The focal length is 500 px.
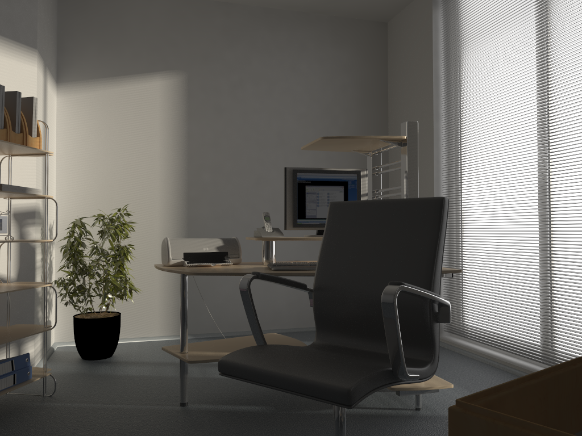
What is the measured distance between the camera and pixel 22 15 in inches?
127

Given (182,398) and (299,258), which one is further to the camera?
(299,258)

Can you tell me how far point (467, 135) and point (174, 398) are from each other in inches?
111

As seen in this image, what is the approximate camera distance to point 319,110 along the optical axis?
15.6 feet

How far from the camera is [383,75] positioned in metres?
4.97

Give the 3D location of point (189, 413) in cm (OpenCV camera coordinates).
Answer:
(-52, 100, 257)

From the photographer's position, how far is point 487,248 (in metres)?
3.81

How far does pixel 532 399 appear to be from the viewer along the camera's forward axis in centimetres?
28

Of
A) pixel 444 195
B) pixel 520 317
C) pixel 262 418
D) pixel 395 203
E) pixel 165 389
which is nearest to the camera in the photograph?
pixel 395 203

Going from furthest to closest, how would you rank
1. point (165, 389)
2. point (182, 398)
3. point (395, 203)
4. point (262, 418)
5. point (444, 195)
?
point (444, 195), point (165, 389), point (182, 398), point (262, 418), point (395, 203)

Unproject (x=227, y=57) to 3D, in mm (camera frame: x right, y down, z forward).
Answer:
(-575, -1443, 4530)

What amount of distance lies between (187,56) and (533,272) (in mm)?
3259

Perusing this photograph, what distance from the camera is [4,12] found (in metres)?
3.06

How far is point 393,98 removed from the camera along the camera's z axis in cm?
488

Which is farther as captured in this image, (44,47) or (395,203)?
(44,47)

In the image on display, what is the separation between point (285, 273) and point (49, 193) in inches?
93.3

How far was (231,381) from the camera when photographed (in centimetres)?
310

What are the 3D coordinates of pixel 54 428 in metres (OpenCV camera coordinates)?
(-1.11, 0.99, 2.37)

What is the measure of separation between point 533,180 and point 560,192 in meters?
0.17

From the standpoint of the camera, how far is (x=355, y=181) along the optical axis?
308cm

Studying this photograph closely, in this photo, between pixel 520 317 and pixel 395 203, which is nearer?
pixel 395 203

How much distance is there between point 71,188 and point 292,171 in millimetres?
2136

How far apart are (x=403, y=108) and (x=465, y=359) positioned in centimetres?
231
